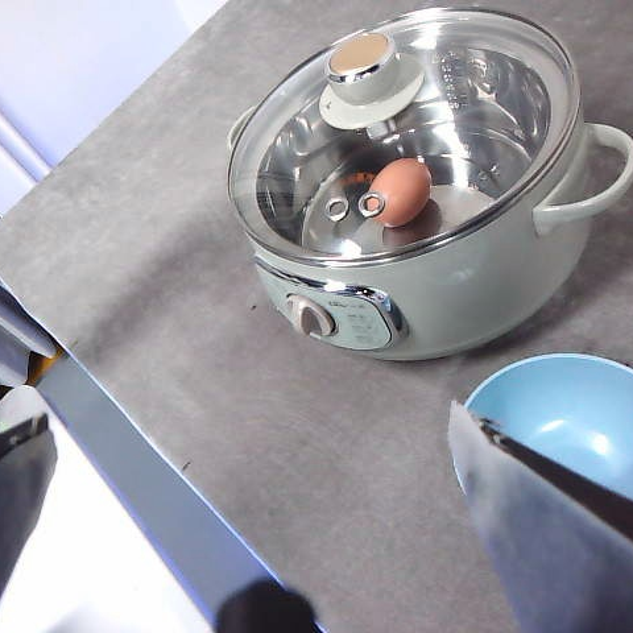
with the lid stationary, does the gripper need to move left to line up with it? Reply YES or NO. NO.
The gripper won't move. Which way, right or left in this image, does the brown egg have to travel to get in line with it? left
